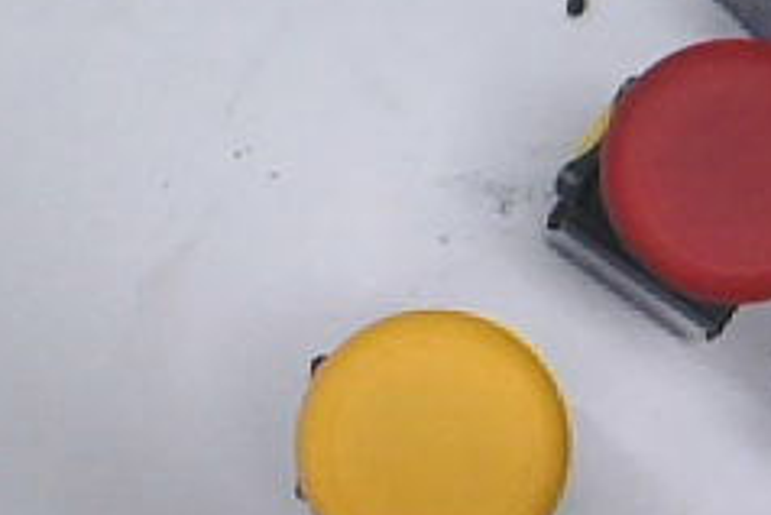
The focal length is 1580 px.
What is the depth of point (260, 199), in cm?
29.5
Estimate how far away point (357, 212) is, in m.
0.30
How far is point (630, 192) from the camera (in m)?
0.22
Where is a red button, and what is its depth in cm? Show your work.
Position in the image: (736, 170)
Edge pixels: (732, 40), (732, 302)
Size in pixels = 302 - 40 = 262 px
Physical size ≈ 3.7 cm
Depth = focal length * physical size / size in pixels = 1580 * 3.7 / 262 = 22.3 cm
